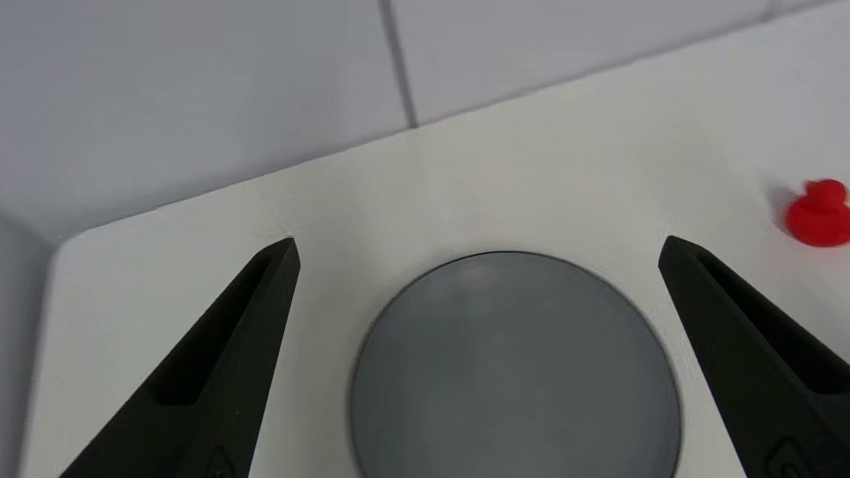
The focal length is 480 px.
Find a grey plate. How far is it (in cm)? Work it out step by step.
Pixel: (517, 411)
Edges: (352, 390), (675, 386)
Span in pixels = √((675 - 352)² + (390 - 386)²) = 323 px
Physical span ≈ 22.3 cm
Depth = focal length × physical span / span in pixels = 480 × 22.3 / 323 = 33.1 cm
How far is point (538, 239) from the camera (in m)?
0.415
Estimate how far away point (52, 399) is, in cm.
39.2
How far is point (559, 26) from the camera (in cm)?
45.7
